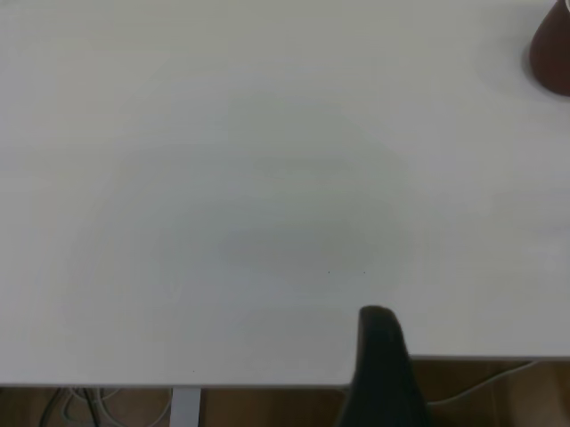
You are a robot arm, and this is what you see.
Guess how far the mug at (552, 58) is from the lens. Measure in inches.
21.3 in.
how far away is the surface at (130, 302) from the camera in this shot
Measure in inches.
18.6 in.
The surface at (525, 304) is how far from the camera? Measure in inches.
18.7 in.
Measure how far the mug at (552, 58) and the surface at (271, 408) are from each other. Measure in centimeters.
80.1 cm.
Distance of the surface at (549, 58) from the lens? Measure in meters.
0.546 m.
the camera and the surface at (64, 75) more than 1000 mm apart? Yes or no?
No.
